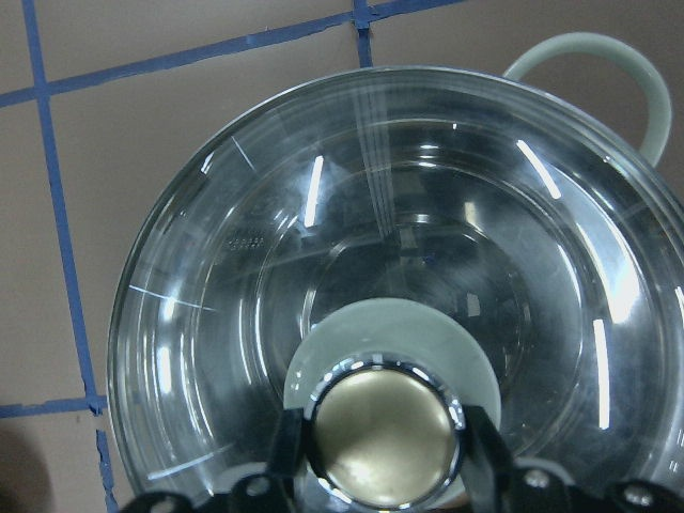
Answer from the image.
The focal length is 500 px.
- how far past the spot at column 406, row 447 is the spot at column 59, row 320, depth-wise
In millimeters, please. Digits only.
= 235
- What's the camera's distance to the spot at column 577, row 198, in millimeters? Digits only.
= 211
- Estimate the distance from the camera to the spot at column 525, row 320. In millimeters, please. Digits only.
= 277
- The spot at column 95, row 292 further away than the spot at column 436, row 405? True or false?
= true
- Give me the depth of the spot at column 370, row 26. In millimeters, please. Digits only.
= 331
